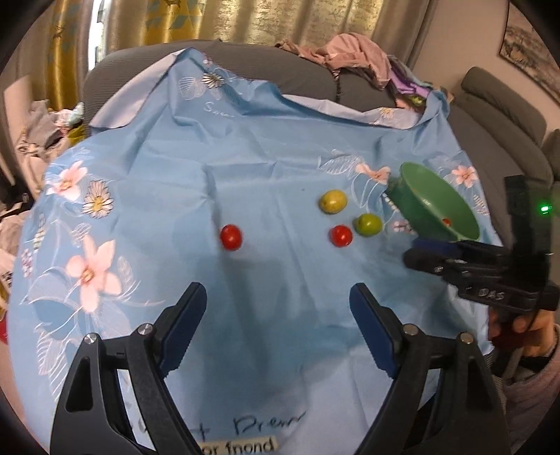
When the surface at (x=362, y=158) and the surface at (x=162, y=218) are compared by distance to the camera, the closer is the surface at (x=162, y=218).
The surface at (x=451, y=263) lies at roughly 5.2 inches from the camera.
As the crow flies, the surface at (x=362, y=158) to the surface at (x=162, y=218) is 16.8 inches.
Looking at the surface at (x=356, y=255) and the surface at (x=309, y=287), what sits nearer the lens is the surface at (x=309, y=287).
